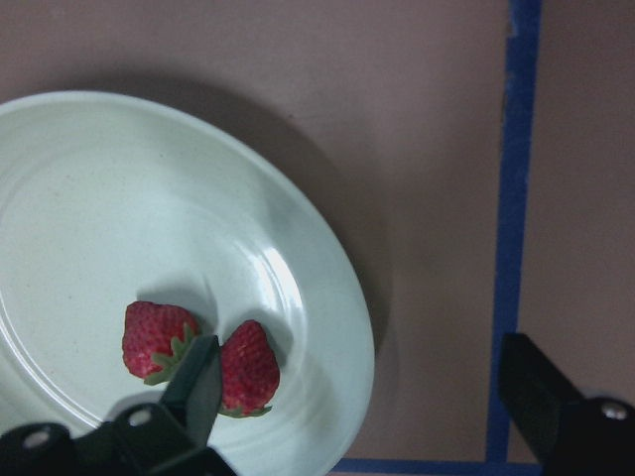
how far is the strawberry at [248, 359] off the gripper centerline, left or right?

1.7 in left to line up with the strawberry at [248, 359].

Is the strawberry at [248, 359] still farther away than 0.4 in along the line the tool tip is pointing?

yes

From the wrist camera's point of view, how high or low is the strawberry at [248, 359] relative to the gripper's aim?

Around 0.6 in down, I think.

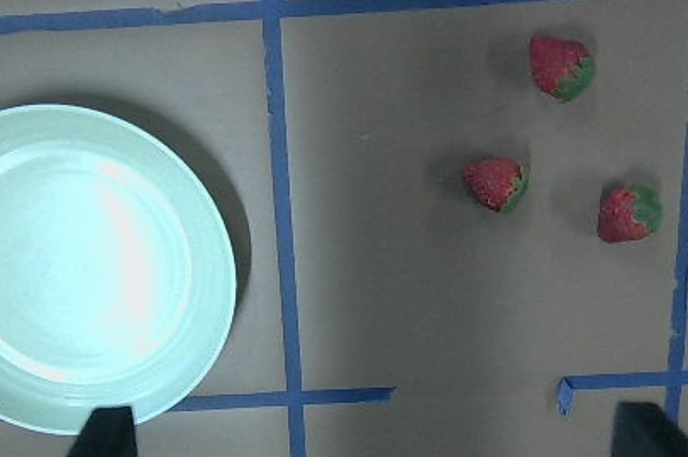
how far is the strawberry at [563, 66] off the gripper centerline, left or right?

4.4 in right to line up with the strawberry at [563, 66].

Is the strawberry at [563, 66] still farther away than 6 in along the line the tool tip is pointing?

yes

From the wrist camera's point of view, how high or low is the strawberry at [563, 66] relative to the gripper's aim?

Around 2.8 in up, I think.

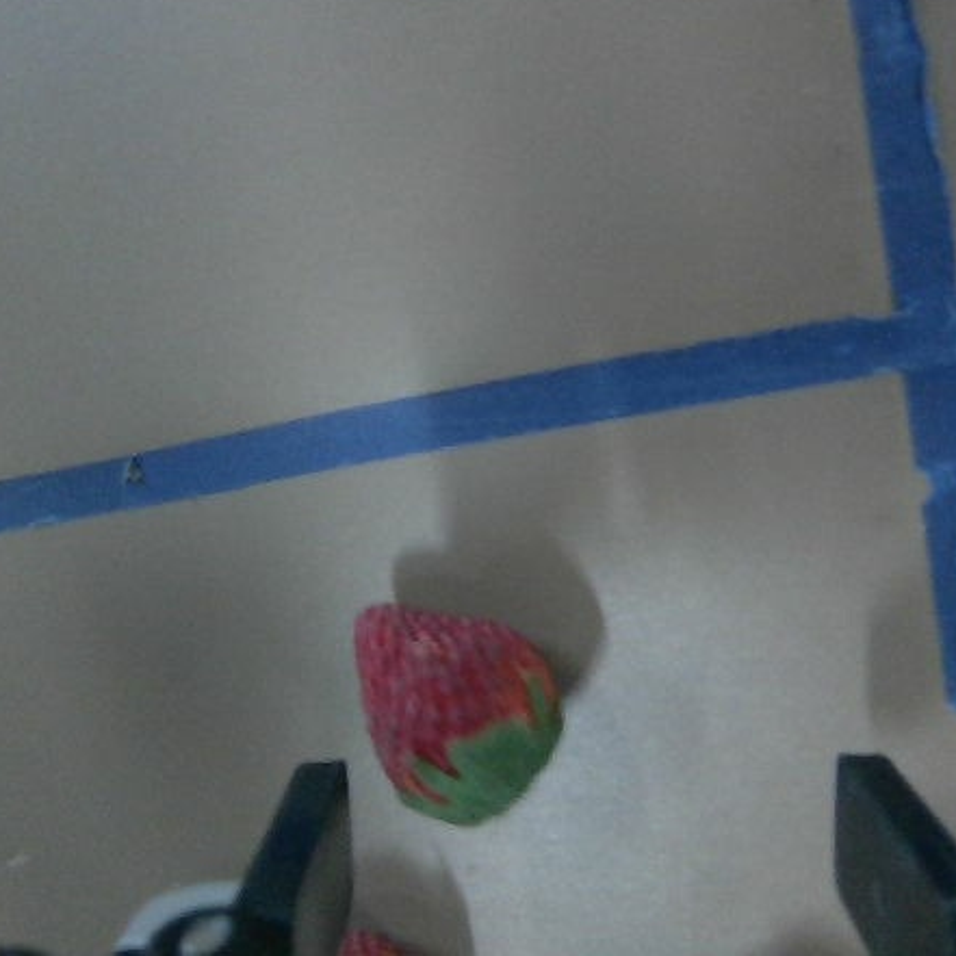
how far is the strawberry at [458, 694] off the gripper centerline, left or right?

0.8 in left to line up with the strawberry at [458, 694].

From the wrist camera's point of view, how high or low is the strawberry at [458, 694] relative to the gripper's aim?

Around 0.8 in up, I think.

